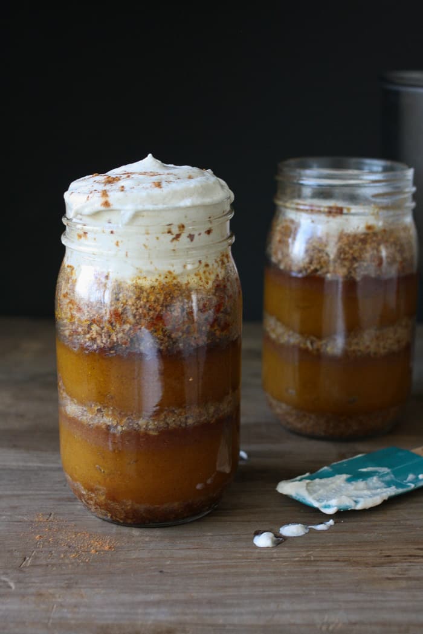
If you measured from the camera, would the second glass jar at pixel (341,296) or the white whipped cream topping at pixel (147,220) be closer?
white whipped cream topping

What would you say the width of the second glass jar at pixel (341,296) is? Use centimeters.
7.6

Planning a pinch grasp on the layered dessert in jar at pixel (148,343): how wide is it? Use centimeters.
7.7

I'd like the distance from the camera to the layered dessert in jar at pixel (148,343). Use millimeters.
521

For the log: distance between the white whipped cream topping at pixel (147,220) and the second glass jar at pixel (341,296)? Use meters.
0.145

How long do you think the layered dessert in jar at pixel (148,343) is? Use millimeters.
158

